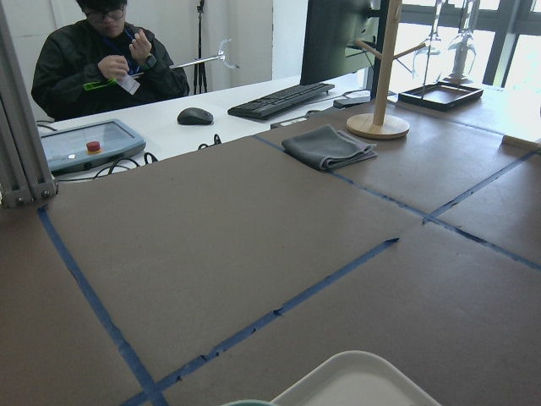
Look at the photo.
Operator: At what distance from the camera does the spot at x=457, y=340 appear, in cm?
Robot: 34.5 centimeters
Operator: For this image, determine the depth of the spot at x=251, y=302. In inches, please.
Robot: 15.2 inches
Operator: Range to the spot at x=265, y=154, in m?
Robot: 0.703 meters
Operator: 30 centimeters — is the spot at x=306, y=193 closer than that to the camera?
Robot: No
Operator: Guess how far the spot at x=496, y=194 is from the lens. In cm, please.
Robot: 57.2 centimeters
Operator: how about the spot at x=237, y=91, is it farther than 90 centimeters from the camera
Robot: Yes
